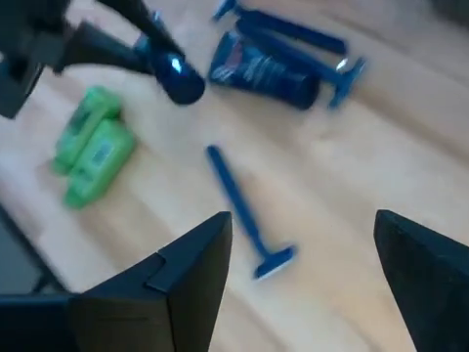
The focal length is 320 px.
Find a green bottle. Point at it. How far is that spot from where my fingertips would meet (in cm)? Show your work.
Where the fingertips would meet: at (310, 230), depth ≈ 10.9 cm
Green bottle: at (108, 150), depth ≈ 29.5 cm
Forward = object depth - fingertip depth = 29.5 - 10.9 = 18.6 cm
Right of the fingertips ≈ -16.9 cm
Down from the fingertips ≈ -4.3 cm
Total distance = sqrt(forward^2 + right^2 + down^2) = sqrt(18.6^2 + (-16.9)^2 + (-4.3)^2) = 25.5 cm
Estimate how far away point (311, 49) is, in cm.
24.4
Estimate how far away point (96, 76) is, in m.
0.337
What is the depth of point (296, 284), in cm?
24.3
